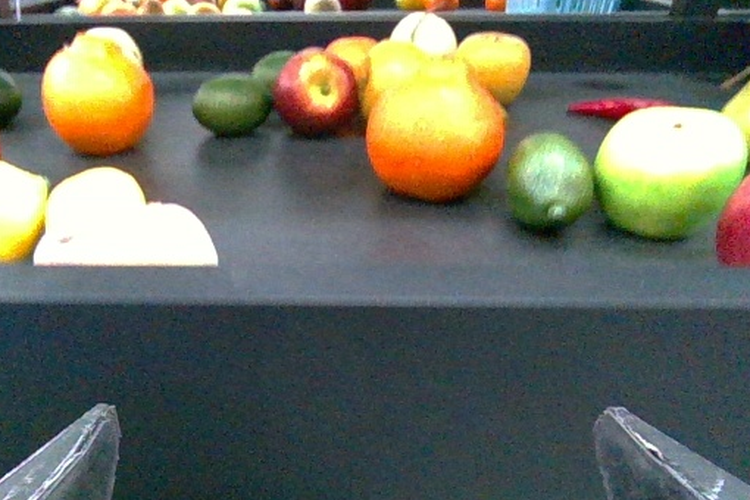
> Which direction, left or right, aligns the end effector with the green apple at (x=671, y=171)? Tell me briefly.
My answer: right.
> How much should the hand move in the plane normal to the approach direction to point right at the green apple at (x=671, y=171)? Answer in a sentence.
You'd move 0.200 m to the right and 0.034 m down.
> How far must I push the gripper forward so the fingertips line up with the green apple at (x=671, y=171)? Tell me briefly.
Roughly 0.248 m ahead of the tips.
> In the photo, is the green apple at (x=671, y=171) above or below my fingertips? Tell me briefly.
The green apple at (x=671, y=171) appears above the fingertips in the photo.
